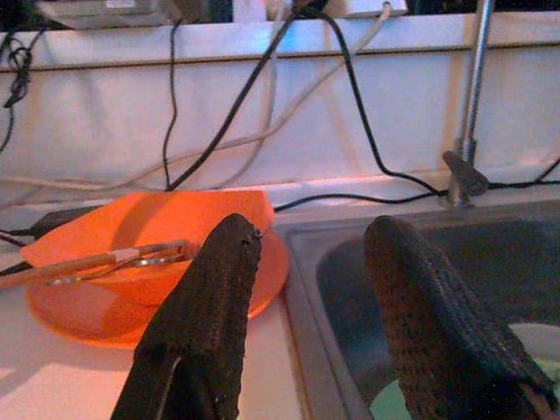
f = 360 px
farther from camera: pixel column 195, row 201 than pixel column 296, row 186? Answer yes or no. no
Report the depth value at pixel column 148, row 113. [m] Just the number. 0.446
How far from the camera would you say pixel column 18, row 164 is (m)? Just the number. 0.454
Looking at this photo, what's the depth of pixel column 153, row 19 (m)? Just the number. 0.385
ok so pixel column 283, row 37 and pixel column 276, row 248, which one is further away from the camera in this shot pixel column 283, row 37
